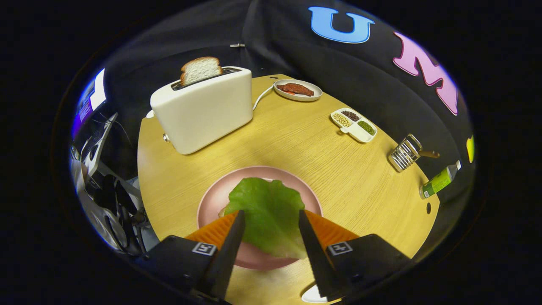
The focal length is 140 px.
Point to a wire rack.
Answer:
(405,152)

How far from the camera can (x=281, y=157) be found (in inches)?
11.76

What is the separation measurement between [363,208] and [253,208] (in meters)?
0.230

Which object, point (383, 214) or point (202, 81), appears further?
point (383, 214)

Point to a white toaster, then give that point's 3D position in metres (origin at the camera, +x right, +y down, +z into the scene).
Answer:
(203, 112), at (-0.135, -0.099, 0.225)

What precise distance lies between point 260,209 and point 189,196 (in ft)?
0.538

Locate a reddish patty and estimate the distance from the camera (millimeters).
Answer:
(297, 90), 485 millimeters

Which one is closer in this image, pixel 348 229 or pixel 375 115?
pixel 348 229

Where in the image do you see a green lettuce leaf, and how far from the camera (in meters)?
(266, 212), 0.151 meters

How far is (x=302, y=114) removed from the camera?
1.347 feet

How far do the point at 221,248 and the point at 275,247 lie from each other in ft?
0.261

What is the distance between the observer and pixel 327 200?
0.241m

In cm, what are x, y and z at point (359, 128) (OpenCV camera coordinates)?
(26.5, -10.6, 36.9)

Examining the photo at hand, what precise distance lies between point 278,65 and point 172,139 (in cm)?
77.7

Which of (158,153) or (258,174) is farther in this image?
(158,153)

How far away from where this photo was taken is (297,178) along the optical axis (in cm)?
22.7

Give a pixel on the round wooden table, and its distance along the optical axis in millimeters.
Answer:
(305, 148), 321 millimeters

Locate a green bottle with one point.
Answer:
[438,181]

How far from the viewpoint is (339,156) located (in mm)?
313

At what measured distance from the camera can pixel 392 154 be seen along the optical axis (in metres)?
0.299

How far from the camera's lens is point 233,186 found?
0.754 ft

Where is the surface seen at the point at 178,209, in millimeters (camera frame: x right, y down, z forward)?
(-186, 113, 202)

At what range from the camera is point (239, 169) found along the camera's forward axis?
22.9cm
